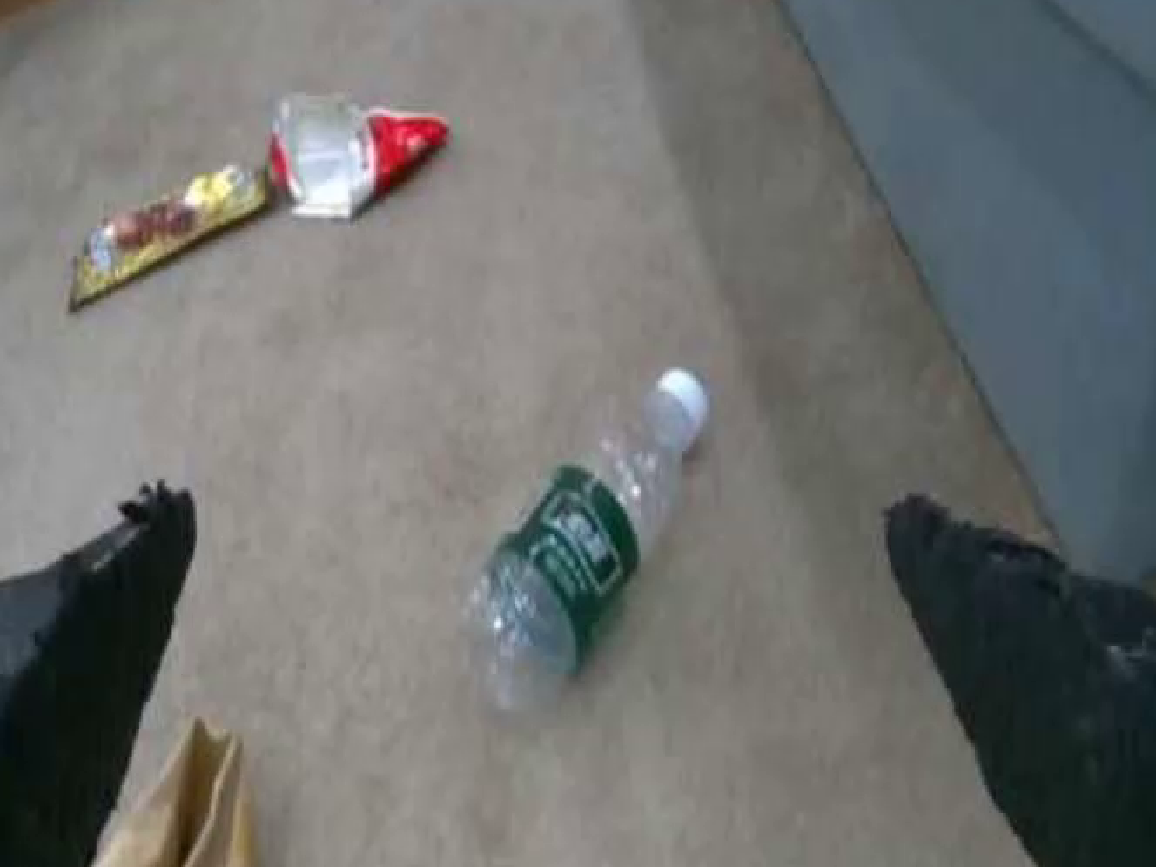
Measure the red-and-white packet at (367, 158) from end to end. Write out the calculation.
True size ≈ 14.3 cm
Edge pixels: (269, 153), (421, 162)
Apparent size = √((421 − 269)² + (162 − 153)²) = 152 px
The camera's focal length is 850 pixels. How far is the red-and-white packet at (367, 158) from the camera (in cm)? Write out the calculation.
Distance from the camera = focal length × true size ÷ apparent size = 850 × 14.3 ÷ 152 = 80.0 cm
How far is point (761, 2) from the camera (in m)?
0.75
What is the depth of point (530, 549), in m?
0.41
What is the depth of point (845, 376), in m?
0.50
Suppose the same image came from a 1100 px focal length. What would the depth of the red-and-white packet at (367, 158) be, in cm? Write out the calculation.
Distance from the camera = focal length × true size ÷ apparent size = 1100 × 14.3 ÷ 152 = 103.5 cm
